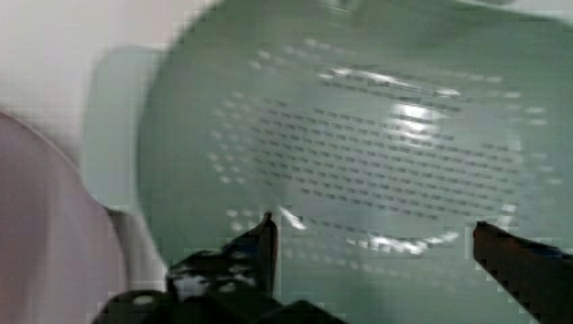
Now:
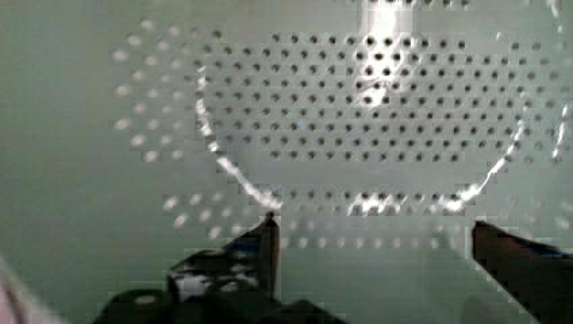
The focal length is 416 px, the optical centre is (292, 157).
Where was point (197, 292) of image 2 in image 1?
on the gripper
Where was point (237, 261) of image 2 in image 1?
on the gripper
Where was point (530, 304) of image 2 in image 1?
on the gripper
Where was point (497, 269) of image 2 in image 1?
on the gripper
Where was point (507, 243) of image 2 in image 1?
on the gripper
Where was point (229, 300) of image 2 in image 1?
on the gripper
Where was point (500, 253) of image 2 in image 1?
on the gripper
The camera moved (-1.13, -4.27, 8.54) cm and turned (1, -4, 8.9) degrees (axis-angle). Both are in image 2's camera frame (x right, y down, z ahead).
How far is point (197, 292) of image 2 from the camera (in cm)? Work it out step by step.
Match in image 1: it moves with the camera, so can't triangulate
Depth by eye ≈ 10.2 cm
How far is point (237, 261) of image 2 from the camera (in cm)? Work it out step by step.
Match in image 1: it moves with the camera, so can't triangulate
Depth by eye ≈ 11.8 cm
